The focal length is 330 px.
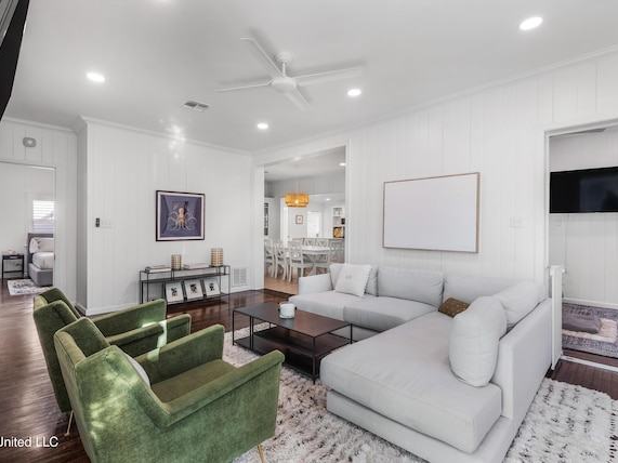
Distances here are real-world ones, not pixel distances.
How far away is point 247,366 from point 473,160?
3317 millimetres

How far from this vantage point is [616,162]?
5.06 metres

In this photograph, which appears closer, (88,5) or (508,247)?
(88,5)

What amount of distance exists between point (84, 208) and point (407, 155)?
4522 mm

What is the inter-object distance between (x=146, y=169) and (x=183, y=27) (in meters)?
3.19

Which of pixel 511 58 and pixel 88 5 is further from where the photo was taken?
pixel 511 58

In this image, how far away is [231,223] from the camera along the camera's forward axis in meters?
6.38

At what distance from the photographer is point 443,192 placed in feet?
12.8

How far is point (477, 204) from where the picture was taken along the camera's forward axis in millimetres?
3639

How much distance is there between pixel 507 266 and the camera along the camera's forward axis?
3.47 meters

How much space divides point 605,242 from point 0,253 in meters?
12.3

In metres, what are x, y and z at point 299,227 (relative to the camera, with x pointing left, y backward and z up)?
(0.34, -11.77, 0.14)

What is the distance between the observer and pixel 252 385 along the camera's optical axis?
5.27 feet

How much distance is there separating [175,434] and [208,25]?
2676 millimetres

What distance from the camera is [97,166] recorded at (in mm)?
4771

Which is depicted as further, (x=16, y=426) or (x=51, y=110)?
(x=51, y=110)

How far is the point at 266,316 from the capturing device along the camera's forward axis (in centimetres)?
325

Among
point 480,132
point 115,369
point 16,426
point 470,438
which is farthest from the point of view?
point 480,132

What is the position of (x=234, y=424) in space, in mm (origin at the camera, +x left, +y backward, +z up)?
(347, -1552, -897)

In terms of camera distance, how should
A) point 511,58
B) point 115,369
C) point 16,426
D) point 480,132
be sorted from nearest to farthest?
1. point 115,369
2. point 16,426
3. point 511,58
4. point 480,132

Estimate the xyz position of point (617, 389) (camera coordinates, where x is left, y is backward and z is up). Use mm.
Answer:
(-2428, -2625, -1247)

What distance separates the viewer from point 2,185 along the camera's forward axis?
8059 mm

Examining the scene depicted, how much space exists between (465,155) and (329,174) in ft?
20.2
